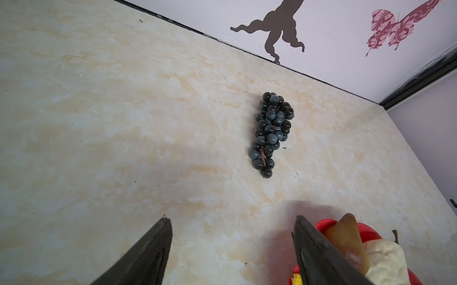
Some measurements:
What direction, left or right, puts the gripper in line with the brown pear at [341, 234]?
right

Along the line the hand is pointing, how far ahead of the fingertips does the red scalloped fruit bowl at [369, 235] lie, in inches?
~3.7in

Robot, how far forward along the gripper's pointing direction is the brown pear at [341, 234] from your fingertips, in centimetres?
~6.9cm

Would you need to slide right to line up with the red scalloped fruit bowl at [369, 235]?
yes

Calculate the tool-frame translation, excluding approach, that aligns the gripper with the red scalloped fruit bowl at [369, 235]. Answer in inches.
right 8.4in / down 5.9in

